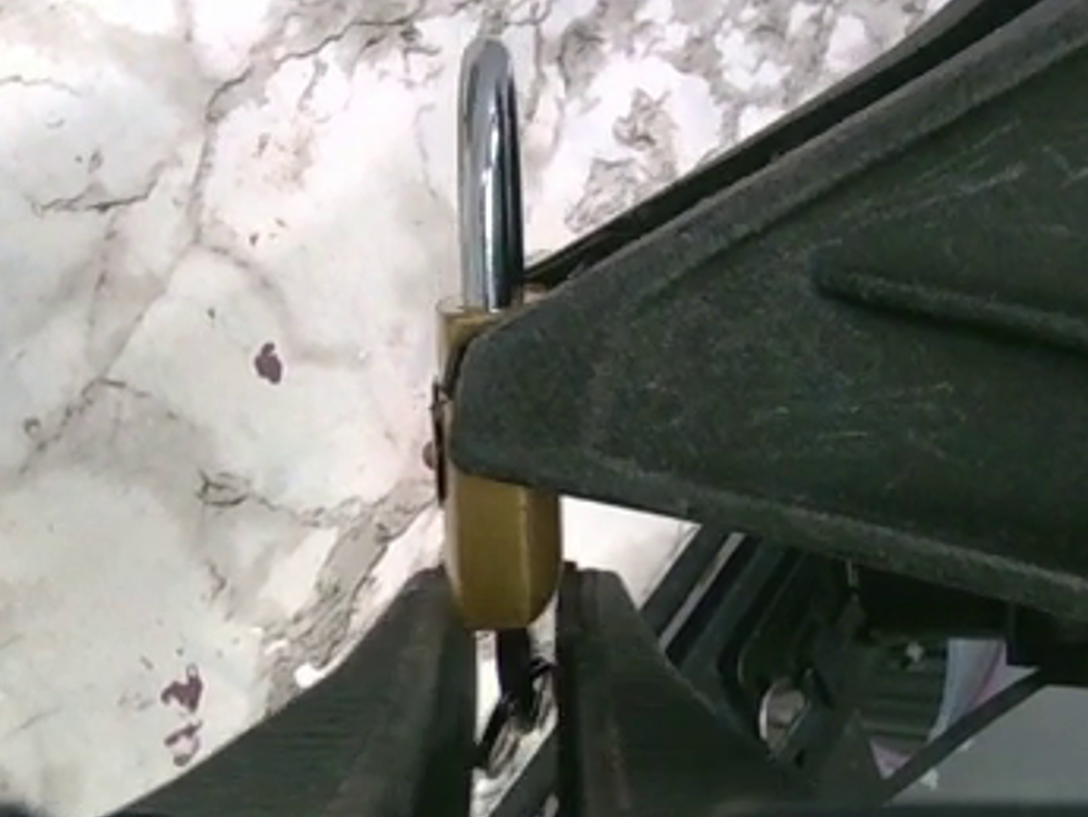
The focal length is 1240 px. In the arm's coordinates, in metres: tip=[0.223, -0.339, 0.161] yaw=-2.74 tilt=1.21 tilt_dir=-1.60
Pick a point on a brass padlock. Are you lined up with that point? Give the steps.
Brass padlock: pixel (506, 544)
Spot straight below the gripper: (519, 597)
Offset right in the image ≈ -0.022 m
Offset up in the image ≈ 0.004 m
Image right, in the arm's axes = (cos(yaw), sin(yaw)) = (cos(-2.74), sin(-2.74)) = (-0.920, -0.391)
Image up, in the arm's axes = (-sin(yaw), cos(yaw)) = (0.391, -0.920)
Move = offset right × image right + offset up × image up = -0.022 × (-0.920, -0.391) + 0.004 × (0.391, -0.920) = (0.022, 0.005) m
Goal = tip + move = (0.223, -0.339) + (0.022, 0.005) = (0.245, -0.334) m
Length of the move = √(0.022² + 0.005²) = 0.023 m
Lined up (within 0.02 m)? 0.023 ≥ 0.02, so no
